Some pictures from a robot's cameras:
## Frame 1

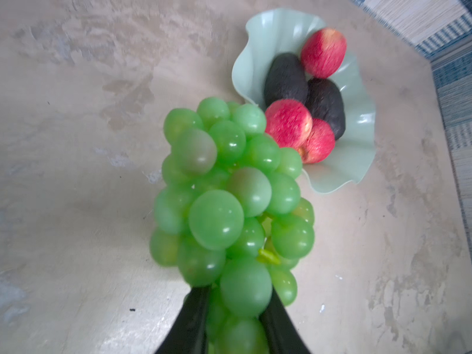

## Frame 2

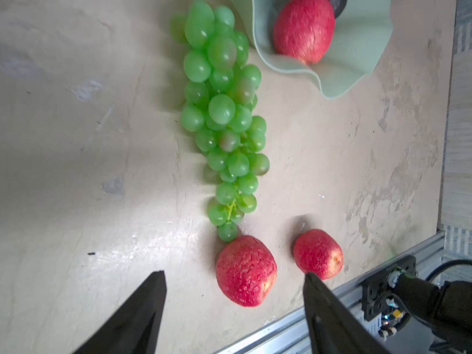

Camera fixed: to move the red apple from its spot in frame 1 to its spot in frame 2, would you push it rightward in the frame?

no

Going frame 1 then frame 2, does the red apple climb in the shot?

no

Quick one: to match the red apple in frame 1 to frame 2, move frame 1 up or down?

down

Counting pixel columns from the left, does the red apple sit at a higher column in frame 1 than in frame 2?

yes

